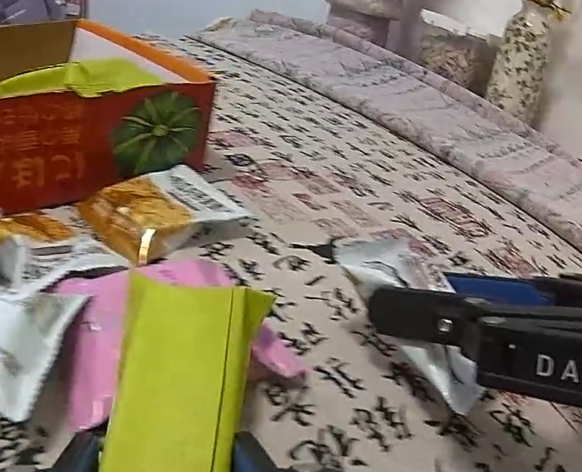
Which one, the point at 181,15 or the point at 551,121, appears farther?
the point at 181,15

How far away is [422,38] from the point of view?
0.793 m

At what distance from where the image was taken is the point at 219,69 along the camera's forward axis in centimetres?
66.5

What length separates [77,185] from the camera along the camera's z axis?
299 millimetres

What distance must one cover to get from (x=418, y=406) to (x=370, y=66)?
2.089ft

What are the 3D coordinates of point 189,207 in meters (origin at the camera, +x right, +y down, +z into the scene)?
(-0.055, -0.016, 0.302)

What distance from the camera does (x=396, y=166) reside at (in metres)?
0.485

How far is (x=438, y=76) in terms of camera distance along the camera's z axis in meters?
0.741

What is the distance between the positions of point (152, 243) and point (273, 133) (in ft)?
0.786

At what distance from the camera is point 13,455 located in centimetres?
15.5

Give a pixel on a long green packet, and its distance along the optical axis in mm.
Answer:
(178, 410), 141 mm

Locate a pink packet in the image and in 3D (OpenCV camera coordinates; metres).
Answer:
[89,350], at (-0.068, 0.039, 0.177)

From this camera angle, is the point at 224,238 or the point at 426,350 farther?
the point at 224,238

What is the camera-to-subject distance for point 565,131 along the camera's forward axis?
2.409ft

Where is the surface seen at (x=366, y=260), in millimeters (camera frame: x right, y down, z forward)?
(31, 10, 229)

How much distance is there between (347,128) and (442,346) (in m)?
0.386

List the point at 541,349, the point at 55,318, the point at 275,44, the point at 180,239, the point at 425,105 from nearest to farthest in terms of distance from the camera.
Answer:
the point at 541,349, the point at 55,318, the point at 180,239, the point at 425,105, the point at 275,44

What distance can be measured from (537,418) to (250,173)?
9.89 inches

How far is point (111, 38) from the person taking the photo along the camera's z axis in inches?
16.54
